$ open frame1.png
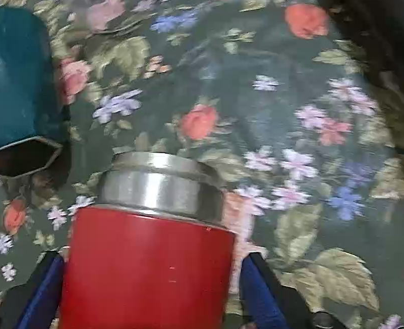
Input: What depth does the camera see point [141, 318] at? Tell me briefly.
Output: 8.3 centimeters.
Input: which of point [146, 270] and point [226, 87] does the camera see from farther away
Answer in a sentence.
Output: The more distant is point [226, 87].
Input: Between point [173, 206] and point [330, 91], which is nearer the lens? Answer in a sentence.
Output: It looks like point [173, 206] is nearer.
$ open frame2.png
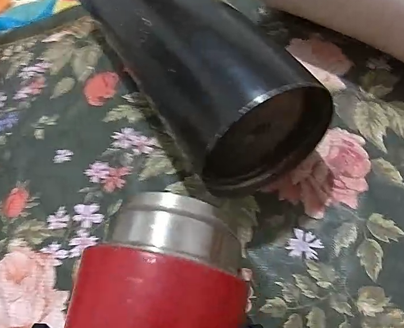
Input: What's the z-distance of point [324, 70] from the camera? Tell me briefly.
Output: Somewhere near 19.0 centimeters.
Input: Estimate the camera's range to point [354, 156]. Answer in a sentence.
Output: The camera is 16.1 centimeters from point [354, 156].
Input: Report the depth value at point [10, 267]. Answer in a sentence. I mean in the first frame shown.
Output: The camera is 15.5 centimeters from point [10, 267].
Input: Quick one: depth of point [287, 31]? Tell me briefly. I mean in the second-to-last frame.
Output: Roughly 15.9 centimeters from the viewpoint.
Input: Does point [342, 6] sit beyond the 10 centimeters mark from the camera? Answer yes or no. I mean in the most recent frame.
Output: yes
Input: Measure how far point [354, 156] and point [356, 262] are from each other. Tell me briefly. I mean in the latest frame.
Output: Estimated: 5.1 centimeters.
